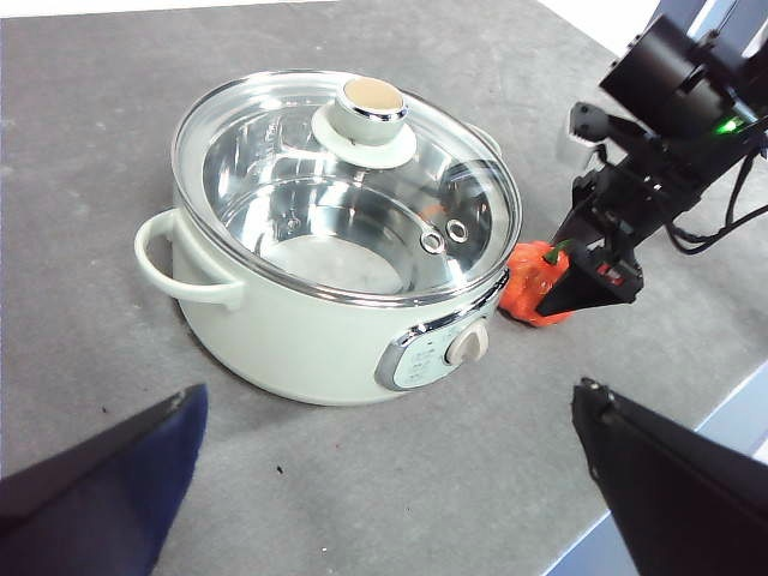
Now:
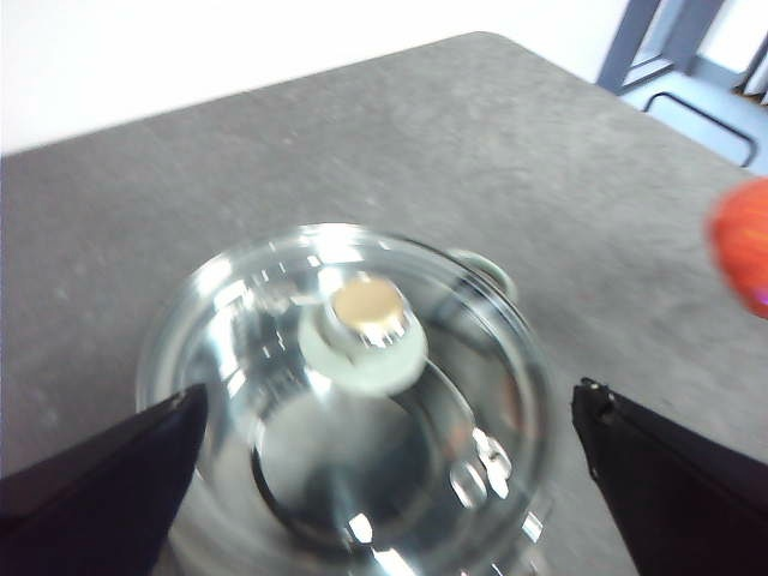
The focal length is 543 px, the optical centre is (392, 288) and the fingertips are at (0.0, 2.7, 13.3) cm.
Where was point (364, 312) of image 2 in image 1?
[368, 102]
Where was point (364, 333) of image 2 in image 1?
[366, 110]
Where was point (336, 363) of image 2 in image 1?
[340, 141]
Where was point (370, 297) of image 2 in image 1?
[375, 92]
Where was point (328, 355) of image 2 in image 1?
[335, 136]
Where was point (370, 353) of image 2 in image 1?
[369, 135]
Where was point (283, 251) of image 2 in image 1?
[308, 83]
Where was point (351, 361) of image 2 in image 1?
[352, 142]
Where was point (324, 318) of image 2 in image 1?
[336, 107]
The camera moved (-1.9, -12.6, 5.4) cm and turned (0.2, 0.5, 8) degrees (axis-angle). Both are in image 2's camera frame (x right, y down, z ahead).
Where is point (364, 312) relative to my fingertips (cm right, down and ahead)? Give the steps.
In image 1: (368, 102)
Lens distortion: small
Corrected for the turn = (368, 102) rotated by (-0.2, -0.5, -8) degrees = (338, 109)
Parallax in y = 109 - 312 = -203 px
Pixels from centre = 109 - 288 = -179 px
Depth = (focal length · move down - pixels from centre · move ahead) / parallax = (543 · (-12.6) - (-179) · 5.4) / (-203) = (-6841.8 - (-966.6)) / (-203) = -5875.2 / (-203) = 28.9 cm
Right of the camera = (x - centre x) · depth / focal length = (364 - 392) · 28.9 / 543 = -1.5 cm
Down from the camera = (y - centre y) · depth / focal length = (312 - 288) · 28.9 / 543 = 1.3 cm
Offset = (right, down, depth) - fingertips = (-1.5, 1.3, 28.9) - (0.0, 2.7, 13.3) = (-1.5, -1.4, 15.6) cm
Between the fingers? no
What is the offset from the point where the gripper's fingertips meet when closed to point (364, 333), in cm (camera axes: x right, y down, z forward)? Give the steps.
In image 1: (366, 110)
Lens distortion: small
Corrected for the turn = (366, 110) rotated by (-0.2, -0.5, -8) degrees = (337, 118)
Parallax in y = 118 - 333 = -215 px
Pixels from centre = 118 - 288 = -170 px
Depth = (focal length · move down - pixels from centre · move ahead) / parallax = (543 · (-12.6) - (-170) · 5.4) / (-215) = (-6841.8 - (-918)) / (-215) = -5923.8 / (-215) = 27.6 cm
Right of the camera = (x - centre x) · depth / focal length = (364 - 392) · 27.6 / 543 = -1.4 cm
Down from the camera = (y - centre y) · depth / focal length = (333 - 288) · 27.6 / 543 = 2.3 cm
Offset = (right, down, depth) - fingertips = (-1.4, 2.3, 27.6) - (0.0, 2.7, 13.3) = (-1.4, -0.4, 14.3) cm
Between the fingers? no
